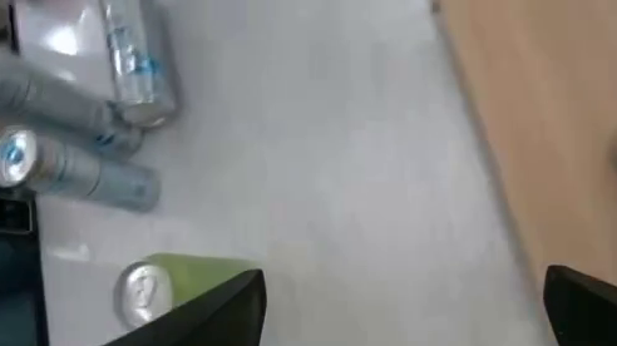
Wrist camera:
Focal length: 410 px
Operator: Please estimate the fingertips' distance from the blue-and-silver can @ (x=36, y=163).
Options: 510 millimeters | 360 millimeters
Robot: 360 millimeters
